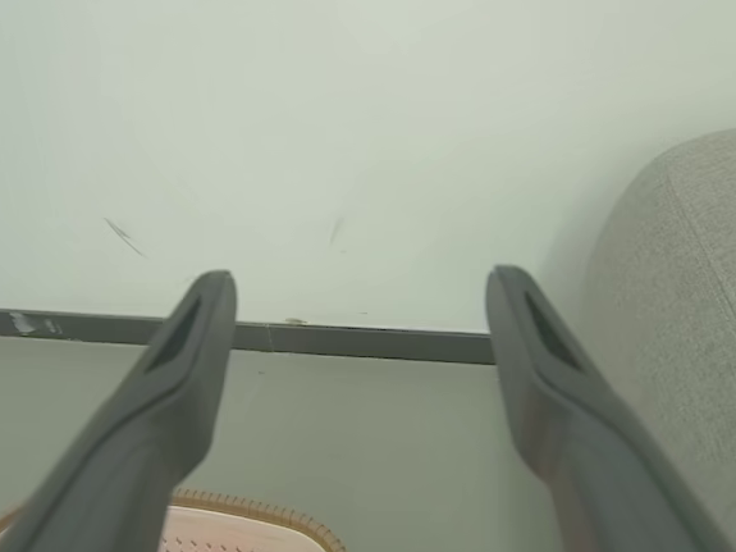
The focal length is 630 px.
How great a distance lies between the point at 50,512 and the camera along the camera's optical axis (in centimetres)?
6.5

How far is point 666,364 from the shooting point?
351mm

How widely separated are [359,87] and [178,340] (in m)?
0.488

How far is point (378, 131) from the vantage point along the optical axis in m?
0.570

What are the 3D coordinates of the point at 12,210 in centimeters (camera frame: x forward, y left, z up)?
(69.5, 40.5, 7.5)

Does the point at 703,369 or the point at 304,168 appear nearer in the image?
the point at 703,369

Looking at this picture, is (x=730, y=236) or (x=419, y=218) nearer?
(x=730, y=236)

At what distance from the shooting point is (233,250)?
685 mm

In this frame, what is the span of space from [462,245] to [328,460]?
25.7cm

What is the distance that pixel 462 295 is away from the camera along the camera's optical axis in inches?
26.69

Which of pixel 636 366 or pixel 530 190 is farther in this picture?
pixel 530 190

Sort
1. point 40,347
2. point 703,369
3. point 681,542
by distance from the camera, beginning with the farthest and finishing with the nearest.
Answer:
point 40,347
point 703,369
point 681,542

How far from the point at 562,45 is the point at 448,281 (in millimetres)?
258

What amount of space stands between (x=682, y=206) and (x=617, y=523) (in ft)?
1.259

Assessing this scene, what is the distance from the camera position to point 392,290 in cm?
68.8

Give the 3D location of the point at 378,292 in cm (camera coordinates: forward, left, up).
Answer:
(69.3, -1.3, -1.7)

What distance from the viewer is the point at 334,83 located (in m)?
0.548

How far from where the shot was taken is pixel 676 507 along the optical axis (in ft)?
0.220

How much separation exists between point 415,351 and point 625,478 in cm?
67.3

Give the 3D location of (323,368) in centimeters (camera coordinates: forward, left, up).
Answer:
(74.8, 5.1, -10.8)

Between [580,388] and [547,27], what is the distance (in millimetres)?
475

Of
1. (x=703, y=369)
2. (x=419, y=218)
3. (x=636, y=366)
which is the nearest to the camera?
(x=703, y=369)

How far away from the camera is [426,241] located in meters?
0.639
